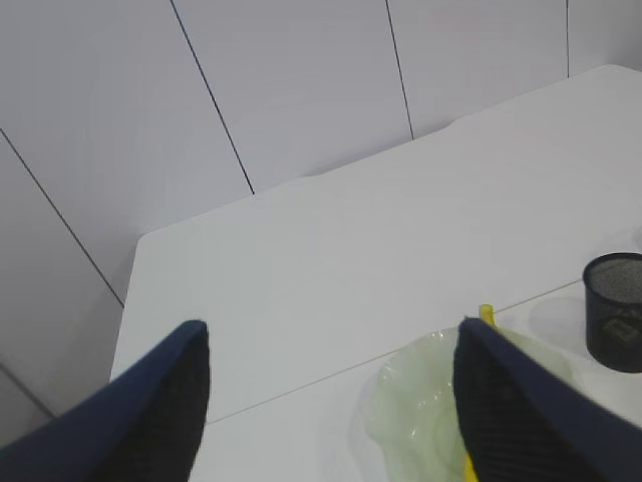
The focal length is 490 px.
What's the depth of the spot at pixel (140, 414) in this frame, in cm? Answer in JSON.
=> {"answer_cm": 8.0}
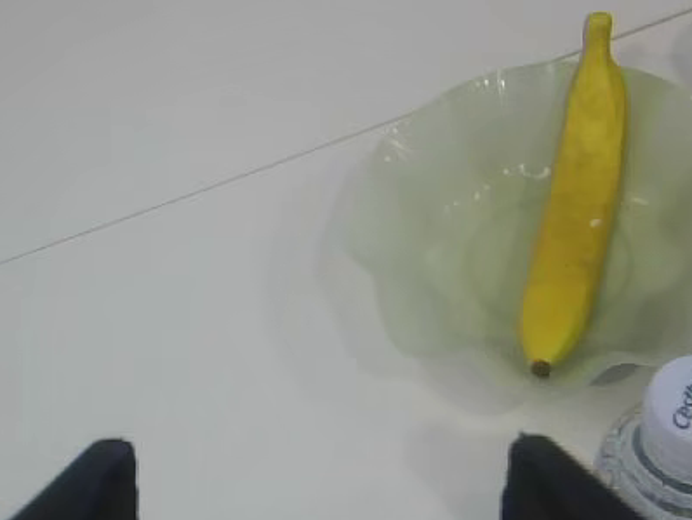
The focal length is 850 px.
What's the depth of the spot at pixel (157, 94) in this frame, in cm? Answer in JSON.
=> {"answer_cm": 67.1}
